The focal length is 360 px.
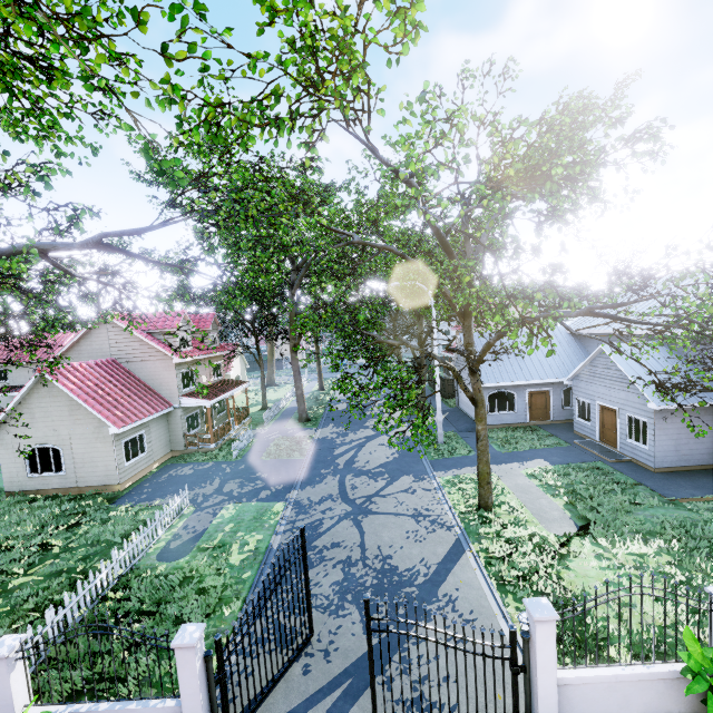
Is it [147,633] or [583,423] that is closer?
[147,633]

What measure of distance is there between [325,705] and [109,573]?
802 cm

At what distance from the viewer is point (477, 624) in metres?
9.05

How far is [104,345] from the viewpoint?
22781 millimetres

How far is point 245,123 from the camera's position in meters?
5.05

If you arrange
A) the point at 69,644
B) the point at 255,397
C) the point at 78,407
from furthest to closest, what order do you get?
the point at 255,397 > the point at 78,407 > the point at 69,644

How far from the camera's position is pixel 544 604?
6.27 metres

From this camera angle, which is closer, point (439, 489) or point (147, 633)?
point (147, 633)

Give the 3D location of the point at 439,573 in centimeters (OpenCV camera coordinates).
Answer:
(256, 668, 1098)

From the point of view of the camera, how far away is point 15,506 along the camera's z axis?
1730 centimetres

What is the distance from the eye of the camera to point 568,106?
32.4 ft

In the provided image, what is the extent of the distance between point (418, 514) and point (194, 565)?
8.35 meters

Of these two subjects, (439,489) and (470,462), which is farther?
(470,462)

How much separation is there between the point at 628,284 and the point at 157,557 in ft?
61.1

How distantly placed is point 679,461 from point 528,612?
14715 millimetres

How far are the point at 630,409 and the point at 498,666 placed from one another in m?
14.3

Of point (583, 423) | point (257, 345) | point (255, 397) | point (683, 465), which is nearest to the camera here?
point (683, 465)

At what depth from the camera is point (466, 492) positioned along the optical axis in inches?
624

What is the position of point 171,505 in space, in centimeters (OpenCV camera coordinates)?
(-769, 617, 1478)

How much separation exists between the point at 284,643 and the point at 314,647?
0.80 metres

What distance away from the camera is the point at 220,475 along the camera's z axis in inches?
776

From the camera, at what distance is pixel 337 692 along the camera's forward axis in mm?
7605

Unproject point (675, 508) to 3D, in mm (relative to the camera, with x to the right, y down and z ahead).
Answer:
(11835, 5639, 13219)
